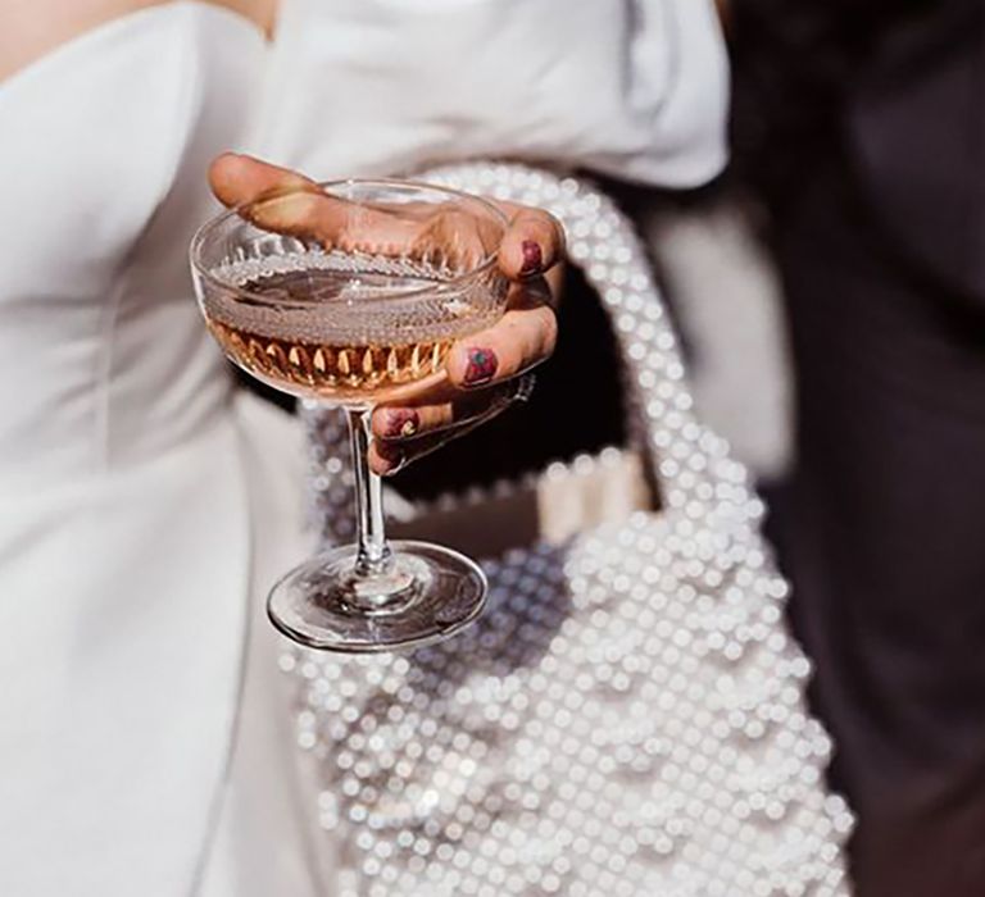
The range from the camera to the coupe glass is 80.7 centimeters.
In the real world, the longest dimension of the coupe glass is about 14.2 centimeters.
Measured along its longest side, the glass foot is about 6.7 centimeters.
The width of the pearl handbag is 22.5 centimeters.
